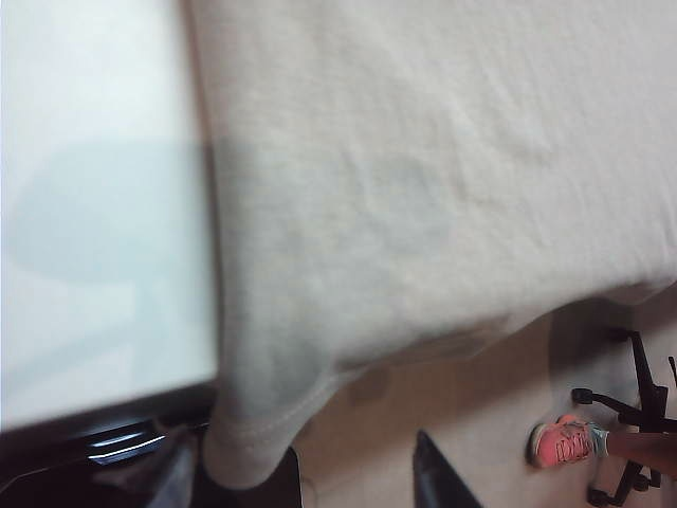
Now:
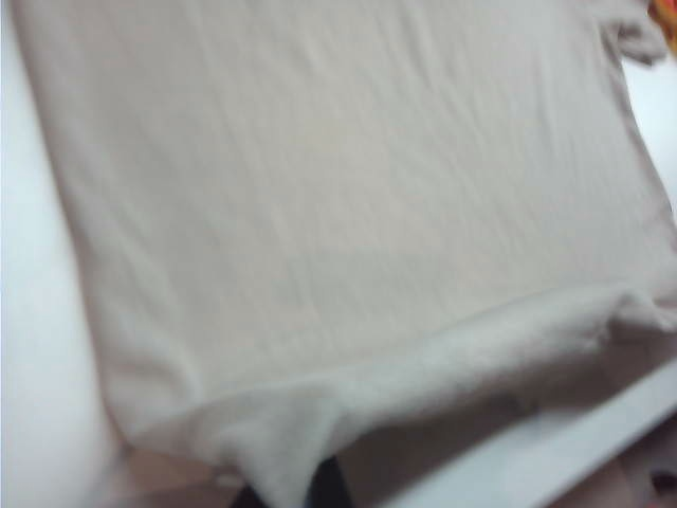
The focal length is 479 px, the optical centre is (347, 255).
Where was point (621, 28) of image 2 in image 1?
out of view
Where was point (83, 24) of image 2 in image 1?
out of view
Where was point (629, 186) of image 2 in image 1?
out of view
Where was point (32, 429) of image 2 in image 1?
out of view
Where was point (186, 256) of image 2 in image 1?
out of view
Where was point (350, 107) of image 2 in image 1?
out of view
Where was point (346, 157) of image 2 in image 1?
out of view
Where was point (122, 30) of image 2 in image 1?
out of view
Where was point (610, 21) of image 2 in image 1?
out of view
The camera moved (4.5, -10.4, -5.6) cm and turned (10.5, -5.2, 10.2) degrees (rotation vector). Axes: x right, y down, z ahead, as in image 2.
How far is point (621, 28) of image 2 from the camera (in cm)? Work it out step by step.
Match in image 1: out of view, so can't triangulate
Depth: about 53.7 cm
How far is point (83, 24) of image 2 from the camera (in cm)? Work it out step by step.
Match in image 1: out of view, so can't triangulate
Depth: about 20.4 cm
